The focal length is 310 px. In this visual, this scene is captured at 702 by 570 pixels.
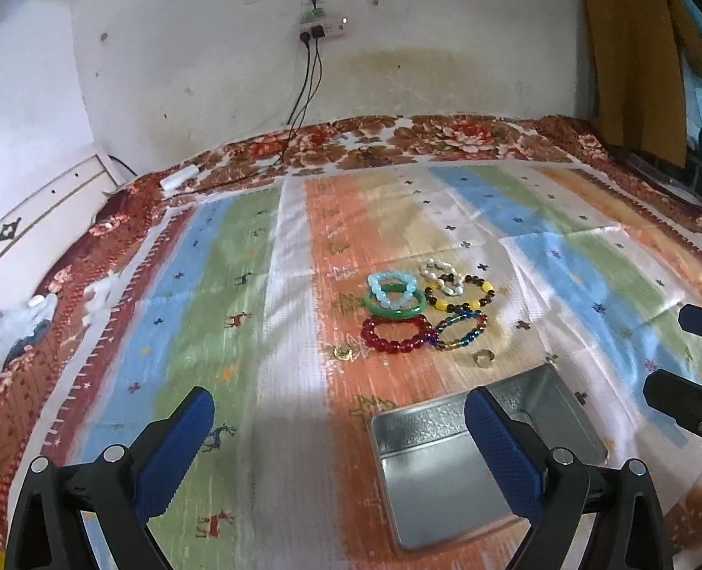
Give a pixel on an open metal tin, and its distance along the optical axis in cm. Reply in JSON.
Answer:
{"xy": [440, 487], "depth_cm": 18.8}

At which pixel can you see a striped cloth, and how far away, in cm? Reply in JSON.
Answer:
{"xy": [243, 285], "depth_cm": 42.3}

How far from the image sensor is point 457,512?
0.555ft

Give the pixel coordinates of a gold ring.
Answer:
[344, 351]

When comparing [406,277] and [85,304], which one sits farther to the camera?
[85,304]

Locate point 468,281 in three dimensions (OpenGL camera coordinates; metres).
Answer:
(0.153, 0.006, -0.382)

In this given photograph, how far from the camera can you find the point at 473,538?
0.149 metres

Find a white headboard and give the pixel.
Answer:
(5, 244)

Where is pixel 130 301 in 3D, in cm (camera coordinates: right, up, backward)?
(-37.0, -2.3, -42.6)

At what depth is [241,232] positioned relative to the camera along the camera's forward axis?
56.5cm

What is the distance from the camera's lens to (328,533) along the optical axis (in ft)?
0.546

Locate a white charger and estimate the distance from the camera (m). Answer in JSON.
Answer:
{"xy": [180, 176], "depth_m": 0.907}

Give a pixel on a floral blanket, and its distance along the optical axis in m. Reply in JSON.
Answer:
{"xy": [435, 138], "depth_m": 0.911}

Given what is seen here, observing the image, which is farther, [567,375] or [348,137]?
[348,137]

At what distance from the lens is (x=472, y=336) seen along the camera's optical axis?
308 millimetres

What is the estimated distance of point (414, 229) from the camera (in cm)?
50.0

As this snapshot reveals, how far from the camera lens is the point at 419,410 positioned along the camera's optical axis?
18.3 centimetres

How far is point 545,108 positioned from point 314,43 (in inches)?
37.97

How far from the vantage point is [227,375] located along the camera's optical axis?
295 millimetres

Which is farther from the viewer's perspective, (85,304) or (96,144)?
(96,144)

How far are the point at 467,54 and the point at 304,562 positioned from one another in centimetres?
135.6

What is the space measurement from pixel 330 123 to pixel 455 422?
104.8cm

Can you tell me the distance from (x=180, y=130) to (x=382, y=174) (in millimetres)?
803
